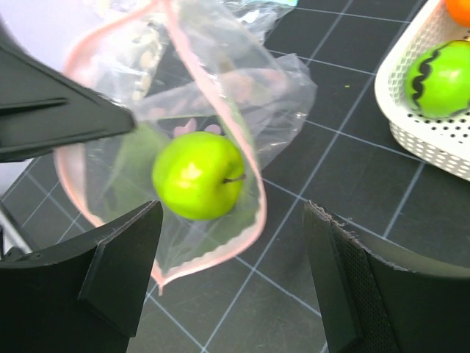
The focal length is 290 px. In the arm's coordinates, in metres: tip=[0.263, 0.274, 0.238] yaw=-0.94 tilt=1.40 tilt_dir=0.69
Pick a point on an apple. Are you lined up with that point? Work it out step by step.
Apple: pixel (198, 172)
Going straight down, the gripper lands at: (299, 281)
Offset right in the picture ≈ -0.045 m
Offset up in the picture ≈ 0.057 m
Picture right, in the arm's axes = (cos(yaw), sin(yaw)) = (cos(-0.94), sin(-0.94)) = (0.590, -0.808)
Picture up, in the arm's axes = (-sin(yaw), cos(yaw)) = (0.808, 0.590)
Move = offset right * picture right + offset up * picture up = -0.045 * (0.590, -0.808) + 0.057 * (0.808, 0.590) = (0.020, 0.070) m
Goal = tip + move = (0.263, 0.274) + (0.020, 0.070) = (0.283, 0.344) m
Length of the move = sqrt(0.020^2 + 0.070^2) = 0.073 m
Lined up (within 0.02 m)? 0.073 >= 0.02, so no
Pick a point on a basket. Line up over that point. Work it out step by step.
Basket: pixel (438, 141)
Going straight down, the gripper lands at: (299, 281)
Offset right in the picture ≈ 0.153 m
Offset up in the picture ≈ 0.099 m
Picture right, in the arm's axes = (cos(yaw), sin(yaw)) = (cos(-0.94), sin(-0.94)) = (0.590, -0.808)
Picture up, in the arm's axes = (-sin(yaw), cos(yaw)) = (0.808, 0.590)
Move = offset right * picture right + offset up * picture up = 0.153 * (0.590, -0.808) + 0.099 * (0.808, 0.590) = (0.170, -0.065) m
Goal = tip + move = (0.263, 0.274) + (0.170, -0.065) = (0.433, 0.209) m
Length of the move = sqrt(0.170^2 + (-0.065)^2) = 0.182 m
Lined up already (within 0.02 m)? 0.182 >= 0.02, so no
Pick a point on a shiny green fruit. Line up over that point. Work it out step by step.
Shiny green fruit: pixel (438, 76)
Going straight down, the gripper lands at: (299, 281)
Offset right in the picture ≈ 0.178 m
Offset up in the picture ≈ 0.179 m
Picture right, in the arm's axes = (cos(yaw), sin(yaw)) = (cos(-0.94), sin(-0.94)) = (0.590, -0.808)
Picture up, in the arm's axes = (-sin(yaw), cos(yaw)) = (0.808, 0.590)
Move = offset right * picture right + offset up * picture up = 0.178 * (0.590, -0.808) + 0.179 * (0.808, 0.590) = (0.250, -0.038) m
Goal = tip + move = (0.263, 0.274) + (0.250, -0.038) = (0.513, 0.236) m
Length of the move = sqrt(0.250^2 + (-0.038)^2) = 0.253 m
Lined up already (within 0.02 m)? 0.253 >= 0.02, so no
